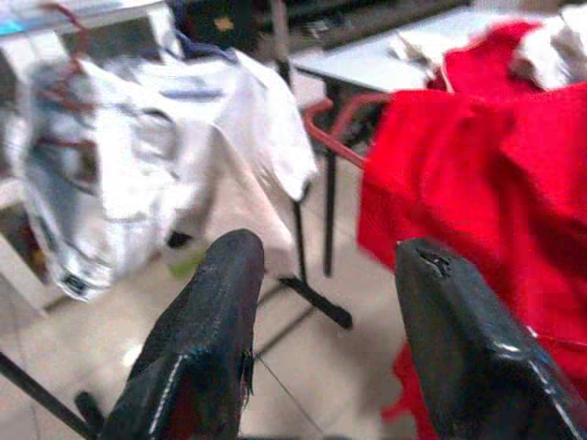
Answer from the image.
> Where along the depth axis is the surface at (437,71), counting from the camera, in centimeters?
Roughly 61.6cm.
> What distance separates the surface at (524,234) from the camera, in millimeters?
Roughly 232mm.
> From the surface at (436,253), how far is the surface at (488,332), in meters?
Roughly 0.025m.
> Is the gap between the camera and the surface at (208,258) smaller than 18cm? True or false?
True.
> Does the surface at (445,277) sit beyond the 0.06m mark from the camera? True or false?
True.
